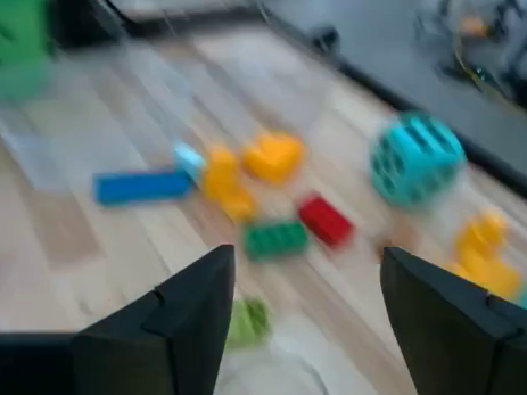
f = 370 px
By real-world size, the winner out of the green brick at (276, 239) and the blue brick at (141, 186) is the blue brick.
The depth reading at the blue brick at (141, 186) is 16.2 inches.
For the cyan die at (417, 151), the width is 4.3 inches.
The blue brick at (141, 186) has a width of 1.3 inches.
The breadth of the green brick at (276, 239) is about 1.4 inches.
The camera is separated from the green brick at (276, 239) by 14.8 inches.
